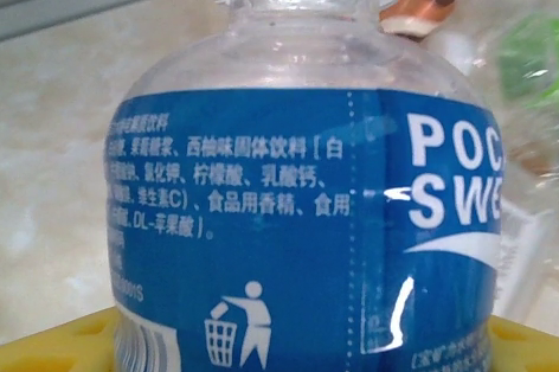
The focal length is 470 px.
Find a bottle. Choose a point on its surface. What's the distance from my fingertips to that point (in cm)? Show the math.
Where the fingertips would meet: at (299, 335), depth: about 9.4 cm
Bottle: at (304, 166), depth: about 4.9 cm
Ahead = object depth - fingertip depth = 4.9 - 9.4 = -4.5 cm
Right of the fingertips: about 0.0 cm
Down from the fingertips: about -3.4 cm
Straight-line distance = sqrt(ahead^2 + right^2 + down^2) = sqrt((-4.5)^2 + 0.0^2 + (-3.4)^2) = 5.6 cm
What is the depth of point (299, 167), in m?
0.049
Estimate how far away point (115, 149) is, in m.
0.061
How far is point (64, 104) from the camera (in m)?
0.279
